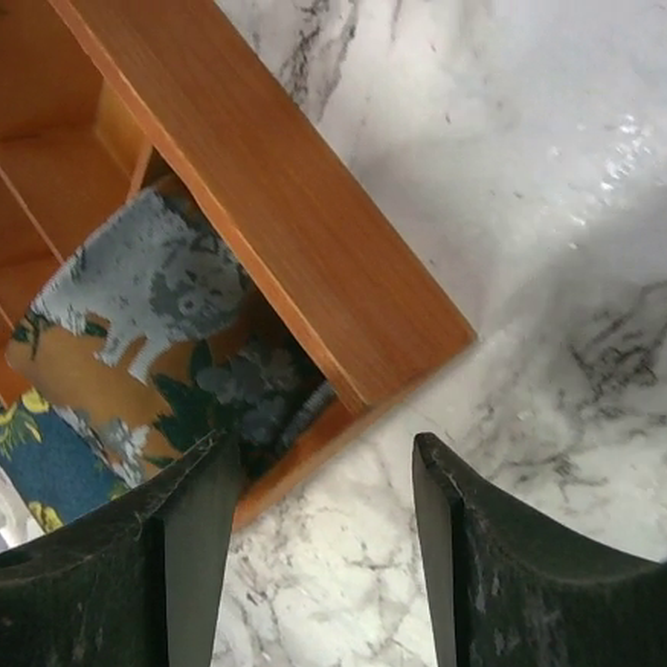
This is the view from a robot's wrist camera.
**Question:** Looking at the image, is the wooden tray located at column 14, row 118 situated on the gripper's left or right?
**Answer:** Left

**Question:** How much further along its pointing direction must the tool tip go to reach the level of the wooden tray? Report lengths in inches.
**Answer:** 5.1 inches

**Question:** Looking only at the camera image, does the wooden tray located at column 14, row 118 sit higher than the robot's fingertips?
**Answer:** Yes

